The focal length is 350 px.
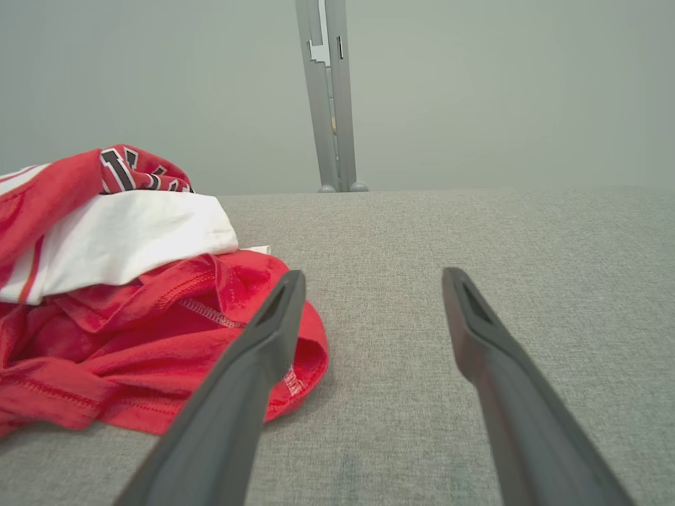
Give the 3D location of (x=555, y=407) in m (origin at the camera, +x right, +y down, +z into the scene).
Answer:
(0.040, 0.029, 0.061)

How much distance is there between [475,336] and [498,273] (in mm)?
191

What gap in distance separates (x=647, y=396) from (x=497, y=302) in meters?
0.090

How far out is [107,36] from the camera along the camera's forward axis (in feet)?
1.949

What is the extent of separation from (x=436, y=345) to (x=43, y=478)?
20.7cm

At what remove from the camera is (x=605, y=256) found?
257mm

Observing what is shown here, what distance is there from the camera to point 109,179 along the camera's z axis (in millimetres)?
225

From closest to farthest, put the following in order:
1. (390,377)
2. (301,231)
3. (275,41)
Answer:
(390,377) → (301,231) → (275,41)

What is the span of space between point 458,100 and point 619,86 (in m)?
0.280

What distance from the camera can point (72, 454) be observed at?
0.563 feet

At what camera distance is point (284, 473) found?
155 millimetres

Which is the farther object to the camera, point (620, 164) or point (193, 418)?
point (620, 164)

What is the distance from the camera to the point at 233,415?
65 millimetres

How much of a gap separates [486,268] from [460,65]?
18.51 inches

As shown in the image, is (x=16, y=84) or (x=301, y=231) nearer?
(x=301, y=231)

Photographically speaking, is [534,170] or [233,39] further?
[534,170]

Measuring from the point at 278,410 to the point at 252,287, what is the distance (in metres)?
0.085

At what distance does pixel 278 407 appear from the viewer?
0.168 meters

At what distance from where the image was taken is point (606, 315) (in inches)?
8.16

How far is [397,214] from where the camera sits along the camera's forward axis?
340 mm

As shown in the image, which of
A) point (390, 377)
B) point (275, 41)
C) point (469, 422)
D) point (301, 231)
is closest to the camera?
point (469, 422)

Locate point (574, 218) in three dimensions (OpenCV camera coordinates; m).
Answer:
(0.223, -0.032, 0.309)

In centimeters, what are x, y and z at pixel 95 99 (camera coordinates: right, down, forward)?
(-44.7, -28.5, 65.6)
